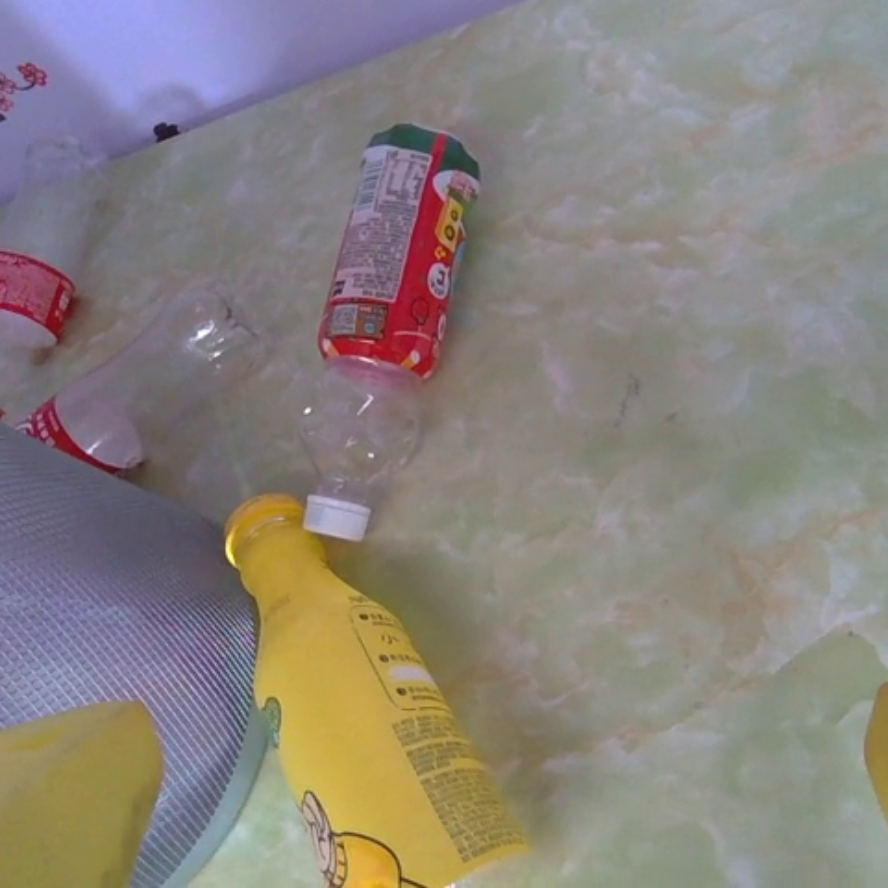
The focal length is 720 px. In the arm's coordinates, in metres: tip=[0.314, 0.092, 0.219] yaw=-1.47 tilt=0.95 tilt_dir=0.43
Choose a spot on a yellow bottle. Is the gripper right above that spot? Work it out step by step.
Yellow bottle: at (394, 794)
Spot straight below the gripper: (743, 764)
Gap right in the picture ≈ -0.103 m
Gap up in the picture ≈ -0.009 m
Picture right, in the arm's axes = (cos(yaw), sin(yaw)) = (cos(-1.47), sin(-1.47)) = (0.101, -0.995)
Picture up, in the arm's axes = (-sin(yaw), cos(yaw)) = (0.995, 0.101)
Move = gap right * picture right + gap up * picture up = -0.103 * (0.101, -0.995) + (-0.009) * (0.995, 0.101) = (-0.019, 0.102) m
New position = tip + move = (0.314, 0.092) + (-0.019, 0.102) = (0.295, 0.194) m
Distance to move = sqrt((-0.019)^2 + 0.102^2) = 0.104 m
Lined up (within 0.02 m)? 0.104 >= 0.02, so no
